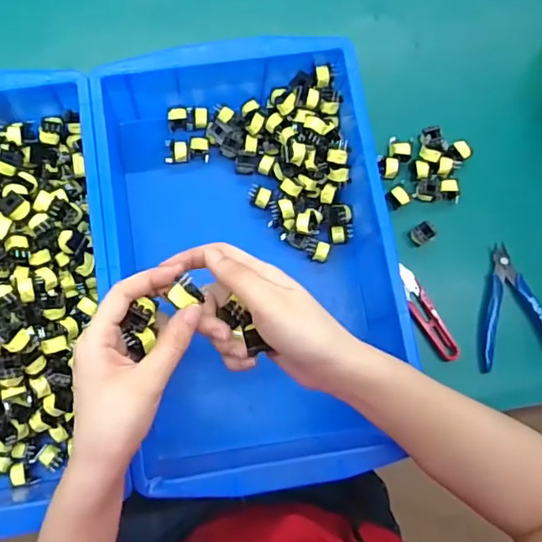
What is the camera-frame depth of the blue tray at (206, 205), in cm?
47.9
